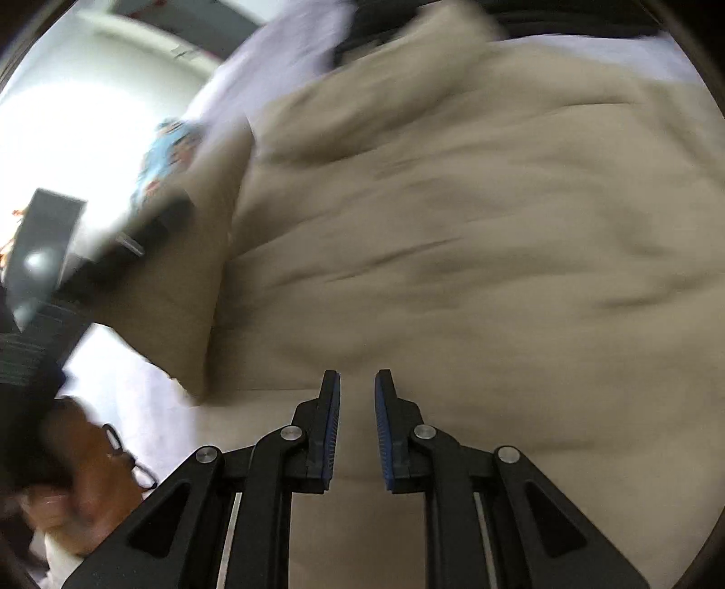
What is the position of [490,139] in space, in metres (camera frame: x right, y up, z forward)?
(0.083, 0.104, 0.132)

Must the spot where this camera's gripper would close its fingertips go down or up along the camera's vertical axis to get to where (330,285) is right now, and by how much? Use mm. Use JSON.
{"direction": "up", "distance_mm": 51}

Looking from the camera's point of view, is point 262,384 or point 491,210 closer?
point 491,210

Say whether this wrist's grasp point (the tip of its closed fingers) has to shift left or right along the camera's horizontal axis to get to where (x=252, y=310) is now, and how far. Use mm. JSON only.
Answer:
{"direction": "left", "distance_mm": 78}

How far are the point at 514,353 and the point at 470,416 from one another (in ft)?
0.111

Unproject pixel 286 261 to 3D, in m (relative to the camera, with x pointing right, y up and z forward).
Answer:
(-0.048, 0.034, 0.187)

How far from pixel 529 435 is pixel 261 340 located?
0.551ft

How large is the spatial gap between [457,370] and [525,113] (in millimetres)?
167

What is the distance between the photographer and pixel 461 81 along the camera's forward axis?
0.439 feet

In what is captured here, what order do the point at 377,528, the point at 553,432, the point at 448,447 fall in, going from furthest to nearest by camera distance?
the point at 377,528, the point at 553,432, the point at 448,447

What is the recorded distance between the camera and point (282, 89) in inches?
13.06

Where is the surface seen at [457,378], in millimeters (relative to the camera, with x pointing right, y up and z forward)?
(46, -31, 118)

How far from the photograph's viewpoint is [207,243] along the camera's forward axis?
0.164 m

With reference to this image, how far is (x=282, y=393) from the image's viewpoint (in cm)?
16.2

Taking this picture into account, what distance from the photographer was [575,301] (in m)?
0.096

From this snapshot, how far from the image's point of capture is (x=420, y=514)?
0.100 metres

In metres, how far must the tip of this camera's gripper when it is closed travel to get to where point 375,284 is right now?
0.053

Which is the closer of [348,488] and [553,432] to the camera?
[553,432]

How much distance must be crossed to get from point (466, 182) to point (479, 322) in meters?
0.075

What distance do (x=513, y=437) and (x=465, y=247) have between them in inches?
3.56

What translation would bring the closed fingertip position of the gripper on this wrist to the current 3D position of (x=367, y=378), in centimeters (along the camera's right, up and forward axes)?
(0.5, 0.3, 0.5)

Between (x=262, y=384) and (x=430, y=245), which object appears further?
(x=262, y=384)

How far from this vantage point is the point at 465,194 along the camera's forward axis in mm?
130

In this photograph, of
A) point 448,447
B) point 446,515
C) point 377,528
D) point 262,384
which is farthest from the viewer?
point 262,384

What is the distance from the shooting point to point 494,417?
10.3 centimetres

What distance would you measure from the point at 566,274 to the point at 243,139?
232mm

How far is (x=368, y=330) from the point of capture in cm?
13.8
